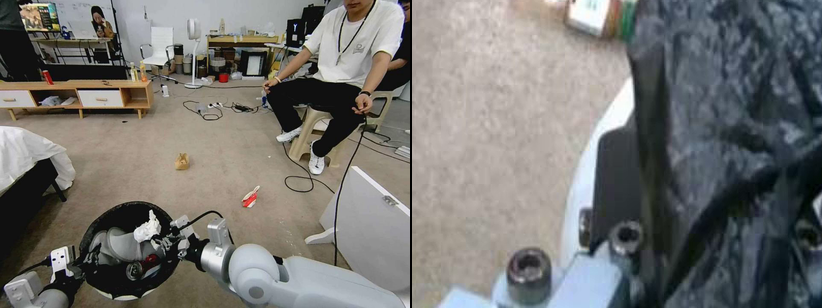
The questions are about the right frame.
### Work out which of the spot at pixel <538, 212> and the spot at pixel <579, 12> is closer to the camera.
The spot at pixel <538, 212>.

### Say which is nearer to the lens: the small bottle near <582, 5> or the spot at pixel <735, 184>.
The spot at pixel <735, 184>.

### Tell me: the spot at pixel <531, 272> or the spot at pixel <413, 116>, which is nearer the camera?
The spot at pixel <531, 272>.

### From this vantage point, how far off is the spot at pixel <437, 166>? A rough figure will do.
0.54 meters.

### Estimate depth: the spot at pixel <457, 163>. A rough figure will do.
0.55 meters.

### What distance separates the spot at pixel <413, 116> from the spot at pixel <457, 163>? A rough figure will do.
0.06 meters.

### How far would I have to move to get from the spot at pixel <538, 212> to the small bottle near <582, 5> in a straight line? A rough figure will do.
0.21 meters.

